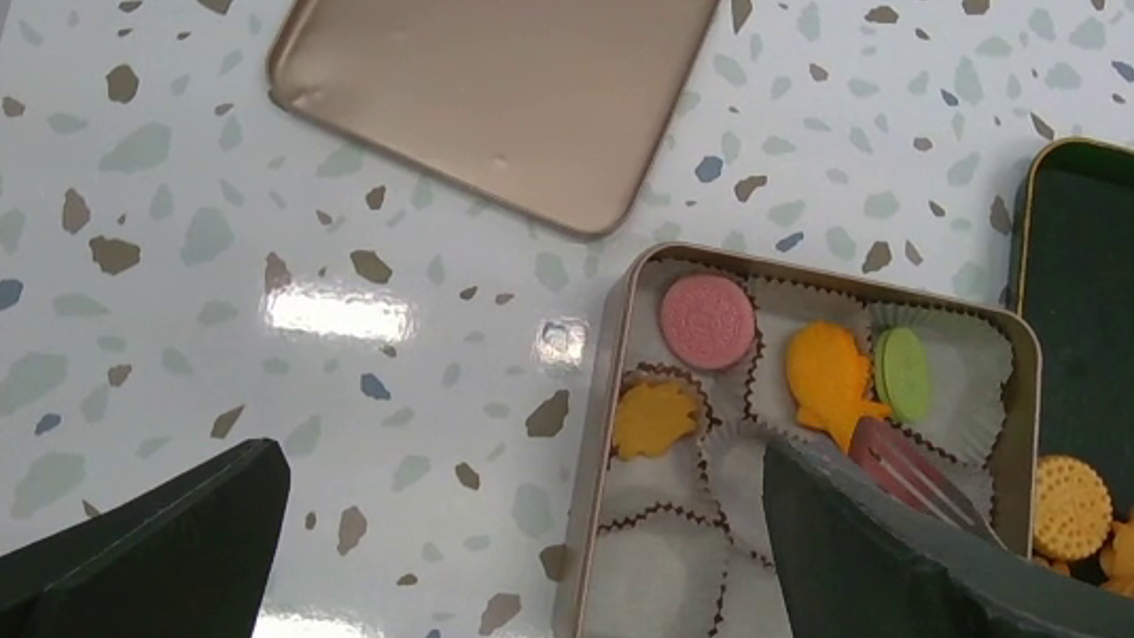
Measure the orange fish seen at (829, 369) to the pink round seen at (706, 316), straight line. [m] around 0.06 m
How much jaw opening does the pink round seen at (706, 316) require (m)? around 0.04 m
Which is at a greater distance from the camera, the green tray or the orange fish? the green tray
